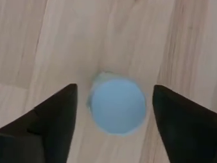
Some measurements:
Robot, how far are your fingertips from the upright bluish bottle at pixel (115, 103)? roughly 0.012 meters
